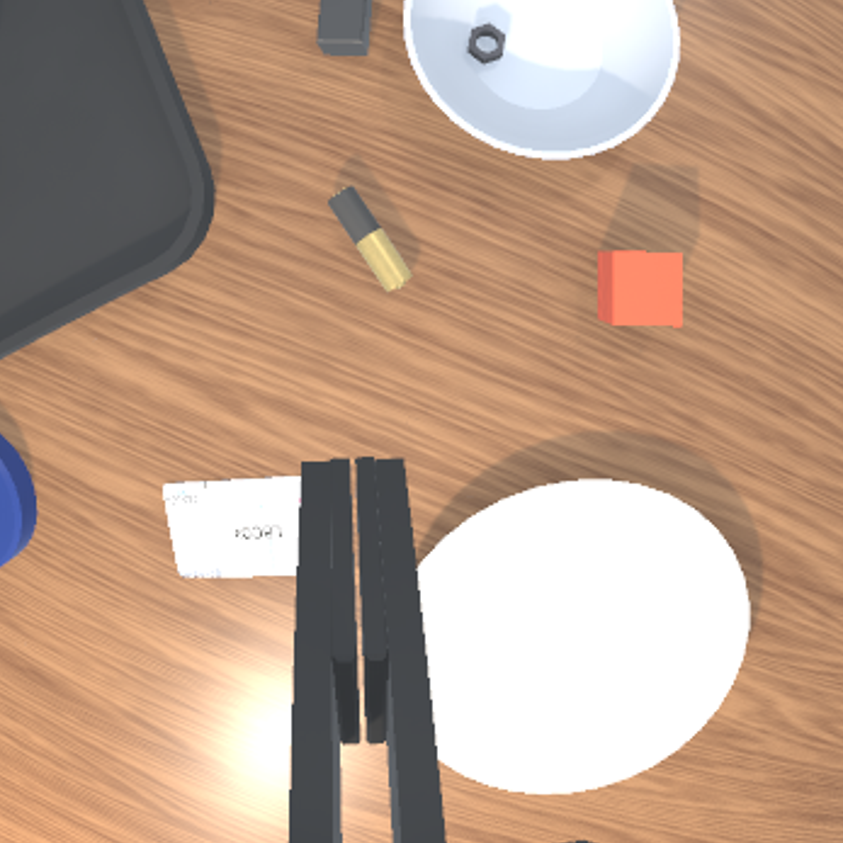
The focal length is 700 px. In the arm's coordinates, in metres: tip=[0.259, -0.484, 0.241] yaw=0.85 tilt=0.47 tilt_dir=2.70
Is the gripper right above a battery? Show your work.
Battery: at (370, 239)
Spot straight below the gripper: (419, 332)
Gap right in the picture ≈ -0.021 m
Gap up in the picture ≈ 0.043 m
Picture right, in the arm's axes = (cos(yaw), sin(yaw)) = (cos(0.85), sin(0.85)) = (0.660, 0.751)
Picture up, in the arm's axes = (-sin(yaw), cos(yaw)) = (-0.751, 0.660)
Move = gap right × picture right + gap up × picture up = -0.021 × (0.660, 0.751) + 0.043 × (-0.751, 0.660) = (-0.046, 0.013) m
New position = tip + move = (0.259, -0.484) + (-0.046, 0.013) = (0.213, -0.471) m
Distance to move = √((-0.046)² + 0.013²) = 0.048 m
Lined up (within 0.02 m)? 0.048 ≥ 0.02, so no
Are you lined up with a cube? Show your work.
Cube: at (640, 287)
Spot straight below the gripper: (419, 332)
Gap right in the picture ≈ 0.096 m
Gap up in the picture ≈ 0.021 m
Picture right, in the arm's axes = (cos(yaw), sin(yaw)) = (cos(0.85), sin(0.85)) = (0.660, 0.751)
Picture up, in the arm's axes = (-sin(yaw), cos(yaw)) = (-0.751, 0.660)
Move = gap right × picture right + gap up × picture up = 0.096 × (0.660, 0.751) + 0.021 × (-0.751, 0.660) = (0.048, 0.086) m
New position = tip + move = (0.259, -0.484) + (0.048, 0.086) = (0.307, -0.398) m
Distance to move = √(0.048² + 0.086²) = 0.098 m
Lined up (within 0.02 m)? 0.098 ≥ 0.02, so no
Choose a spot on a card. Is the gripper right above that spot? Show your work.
Card: at (234, 525)
Spot straight below the gripper: (419, 332)
Gap right in the picture ≈ -0.098 m
Gap up in the picture ≈ -0.098 m
Picture right, in the arm's axes = (cos(yaw), sin(yaw)) = (cos(0.85), sin(0.85)) = (0.660, 0.751)
Picture up, in the arm's axes = (-sin(yaw), cos(yaw)) = (-0.751, 0.660)
Move = gap right × picture right + gap up × picture up = -0.098 × (0.660, 0.751) + (-0.098) × (-0.751, 0.660) = (0.009, -0.138) m
New position = tip + move = (0.259, -0.484) + (0.009, -0.138) = (0.268, -0.622) m
Distance to move = √(0.009² + (-0.138)²) = 0.138 m
Lined up (within 0.02 m)? 0.138 ≥ 0.02, so no
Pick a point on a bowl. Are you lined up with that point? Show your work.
Bowl: at (552, 25)
Spot straight below the gripper: (419, 332)
Gap right in the picture ≈ 0.068 m
Gap up in the picture ≈ 0.145 m
Picture right, in the arm's axes = (cos(yaw), sin(yaw)) = (cos(0.85), sin(0.85)) = (0.660, 0.751)
Picture up, in the arm's axes = (-sin(yaw), cos(yaw)) = (-0.751, 0.660)
Move = gap right × picture right + gap up × picture up = 0.068 × (0.660, 0.751) + 0.145 × (-0.751, 0.660) = (-0.064, 0.147) m
New position = tip + move = (0.259, -0.484) + (-0.064, 0.147) = (0.195, -0.337) m
Distance to move = √((-0.064)² + 0.147²) = 0.160 m
Lined up (within 0.02 m)? 0.160 ≥ 0.02, so no
